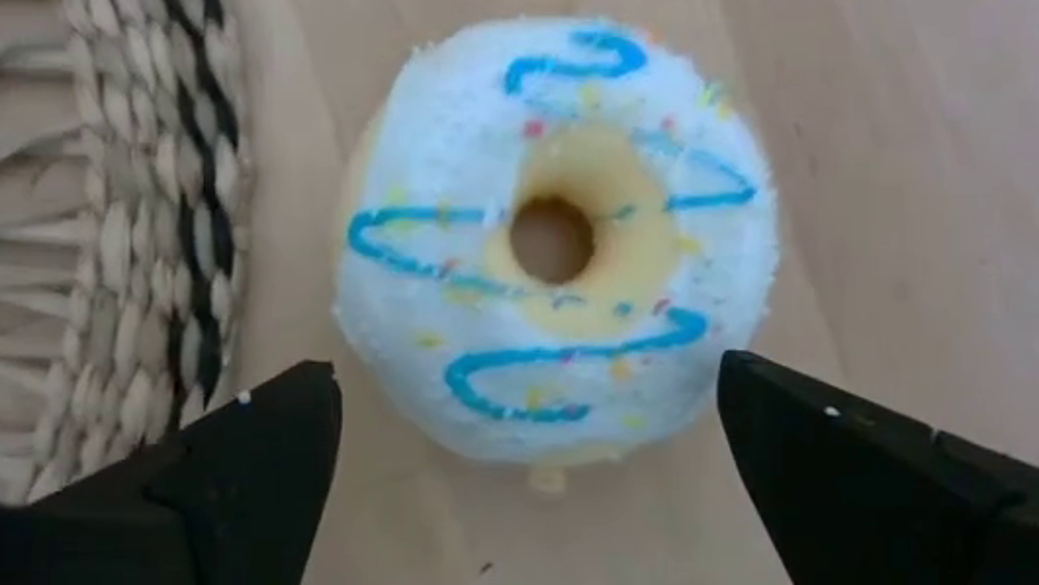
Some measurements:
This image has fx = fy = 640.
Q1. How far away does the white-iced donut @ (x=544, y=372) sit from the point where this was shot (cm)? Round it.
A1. 10 cm

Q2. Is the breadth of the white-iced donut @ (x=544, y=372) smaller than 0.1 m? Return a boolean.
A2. true

